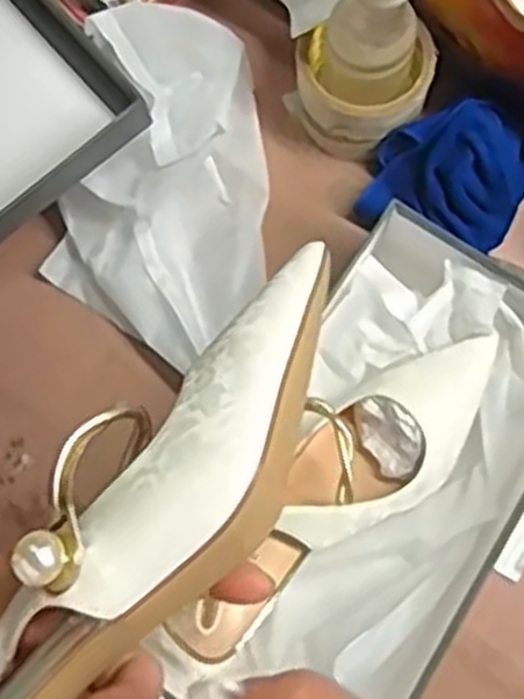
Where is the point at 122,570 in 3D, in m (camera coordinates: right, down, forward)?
(-0.043, 0.067, 0.311)

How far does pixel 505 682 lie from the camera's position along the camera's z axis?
0.594 metres

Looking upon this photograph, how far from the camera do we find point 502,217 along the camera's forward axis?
2.055 feet

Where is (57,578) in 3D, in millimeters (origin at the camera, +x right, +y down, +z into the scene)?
(-62, 68, 307)

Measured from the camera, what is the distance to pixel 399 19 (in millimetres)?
522

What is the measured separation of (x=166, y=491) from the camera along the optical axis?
12.45 inches

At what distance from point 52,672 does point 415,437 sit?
0.967 feet

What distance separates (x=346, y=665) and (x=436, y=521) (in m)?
0.106

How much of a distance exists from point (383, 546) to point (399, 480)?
0.130 ft

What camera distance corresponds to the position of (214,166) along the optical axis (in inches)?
24.90

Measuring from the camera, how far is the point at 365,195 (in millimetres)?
627

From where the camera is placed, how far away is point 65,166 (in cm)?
52.2

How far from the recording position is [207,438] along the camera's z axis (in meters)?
0.321

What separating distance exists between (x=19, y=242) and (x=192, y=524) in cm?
37.7

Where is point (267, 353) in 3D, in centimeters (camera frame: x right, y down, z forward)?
(0.3, 0.0, 33.9)

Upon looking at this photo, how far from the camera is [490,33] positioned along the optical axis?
1.871 feet
